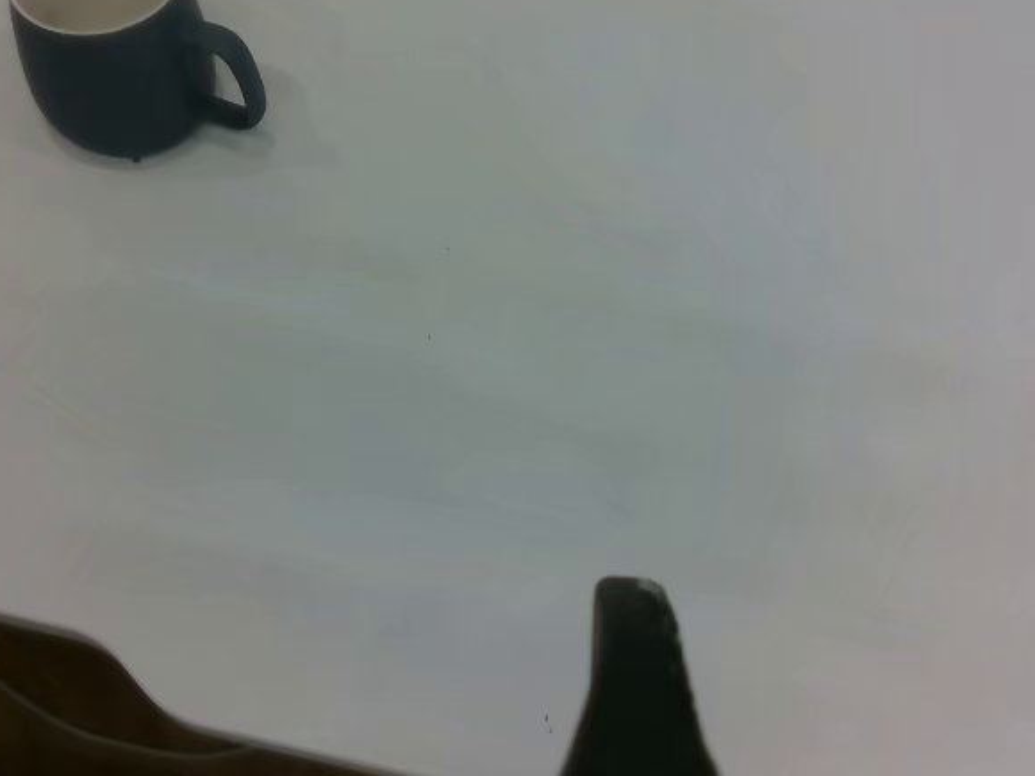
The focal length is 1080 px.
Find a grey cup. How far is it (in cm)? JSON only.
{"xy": [111, 49], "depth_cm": 50.3}
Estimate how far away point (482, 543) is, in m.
0.481
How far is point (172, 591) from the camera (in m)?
0.468
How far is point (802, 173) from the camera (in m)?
0.587
